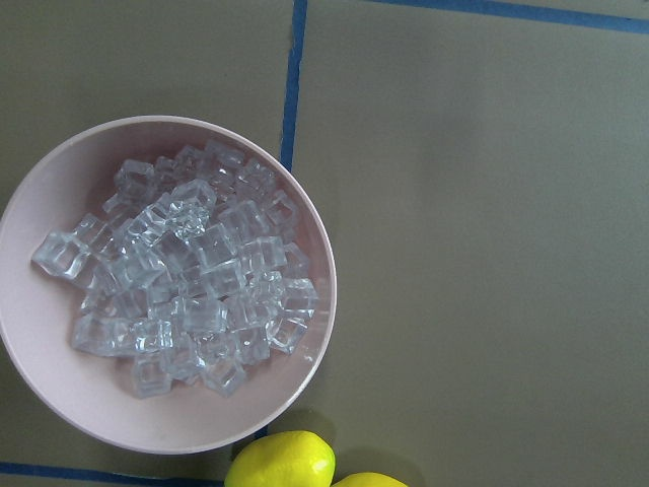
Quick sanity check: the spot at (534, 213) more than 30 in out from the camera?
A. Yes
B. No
B
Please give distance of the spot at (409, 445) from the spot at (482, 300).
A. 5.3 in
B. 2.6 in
A
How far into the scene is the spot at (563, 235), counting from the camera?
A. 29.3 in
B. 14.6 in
B
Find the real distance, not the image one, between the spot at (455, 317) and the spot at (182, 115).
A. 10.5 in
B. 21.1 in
A
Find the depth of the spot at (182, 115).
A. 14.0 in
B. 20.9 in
A
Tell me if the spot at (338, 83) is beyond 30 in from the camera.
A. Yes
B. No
B
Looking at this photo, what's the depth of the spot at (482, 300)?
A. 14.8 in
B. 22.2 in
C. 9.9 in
A
